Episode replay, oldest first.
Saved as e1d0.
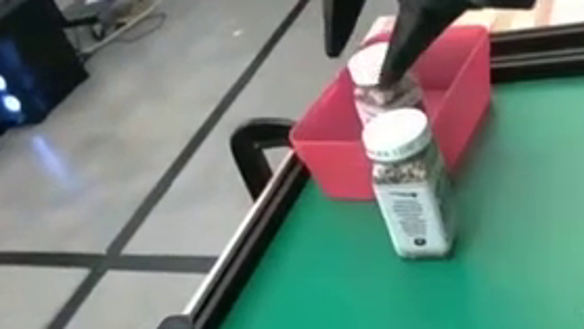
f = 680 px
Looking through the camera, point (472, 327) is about 43.9 cm away.
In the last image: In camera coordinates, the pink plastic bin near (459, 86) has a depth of 57.9 cm.
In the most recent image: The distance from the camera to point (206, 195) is 245.2 cm.
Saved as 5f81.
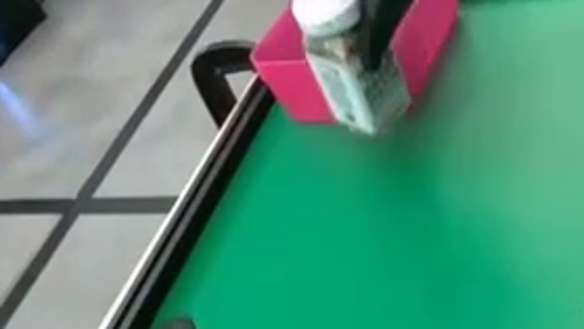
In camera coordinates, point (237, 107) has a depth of 63.1 cm.
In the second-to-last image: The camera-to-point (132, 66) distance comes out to 387.6 cm.
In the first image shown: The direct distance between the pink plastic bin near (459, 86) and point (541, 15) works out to 24.4 cm.
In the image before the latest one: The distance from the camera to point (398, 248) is 50.8 cm.
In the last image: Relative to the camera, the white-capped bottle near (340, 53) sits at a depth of 42.9 cm.
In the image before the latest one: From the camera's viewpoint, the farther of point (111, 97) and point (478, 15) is point (111, 97).
